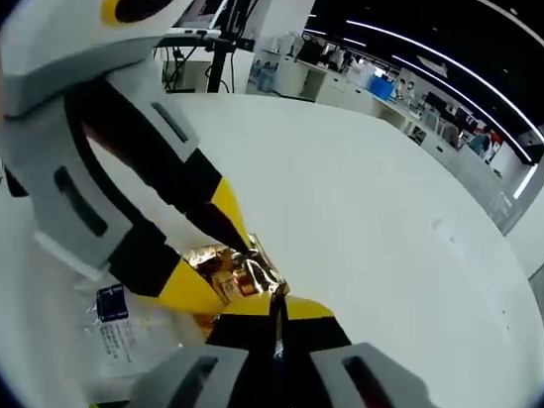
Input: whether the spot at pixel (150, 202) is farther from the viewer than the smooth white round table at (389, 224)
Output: no
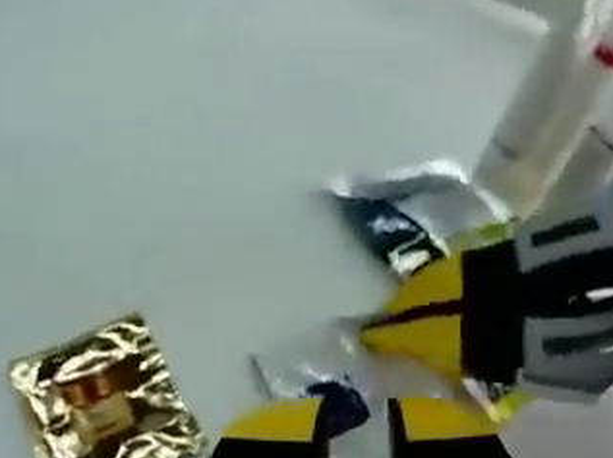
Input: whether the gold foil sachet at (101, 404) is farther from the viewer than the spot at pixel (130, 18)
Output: no
